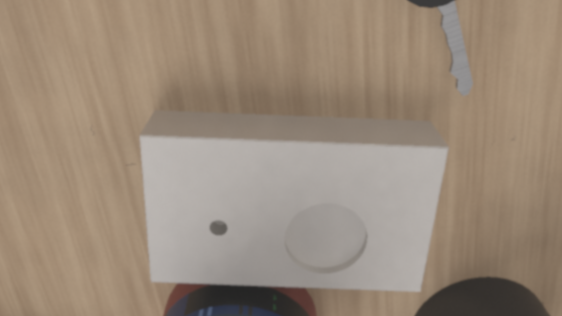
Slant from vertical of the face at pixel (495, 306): 1°
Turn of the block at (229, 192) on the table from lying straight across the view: 3°
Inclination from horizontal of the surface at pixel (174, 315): 90°
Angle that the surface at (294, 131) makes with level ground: 90°
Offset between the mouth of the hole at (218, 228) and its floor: 0.3in
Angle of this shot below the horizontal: 66°
